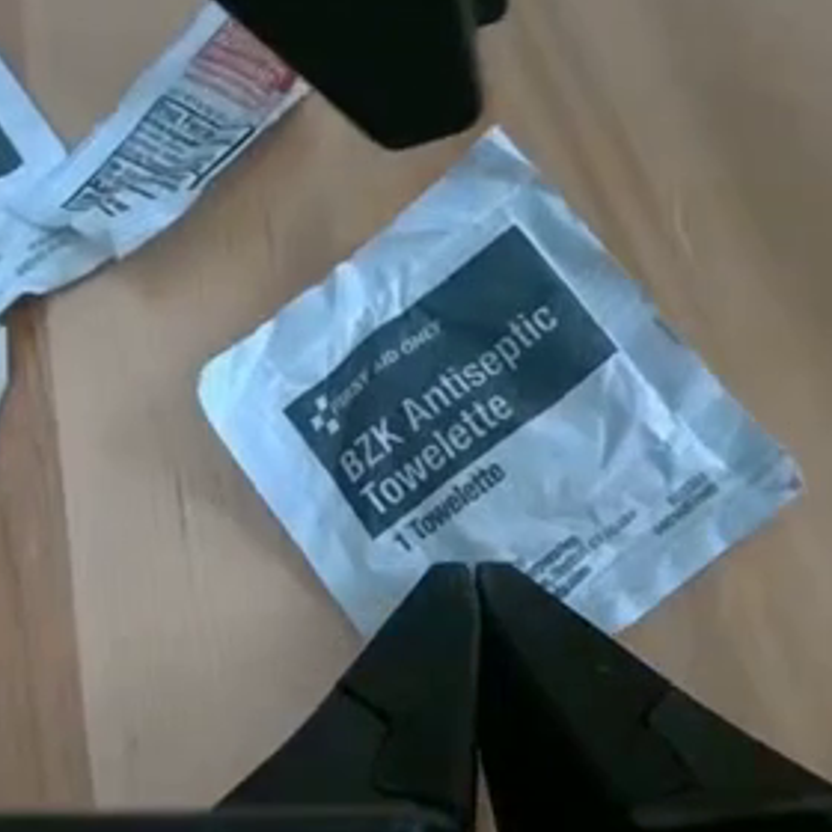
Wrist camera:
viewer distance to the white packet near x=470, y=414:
3.9 inches
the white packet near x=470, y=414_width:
1.8 inches
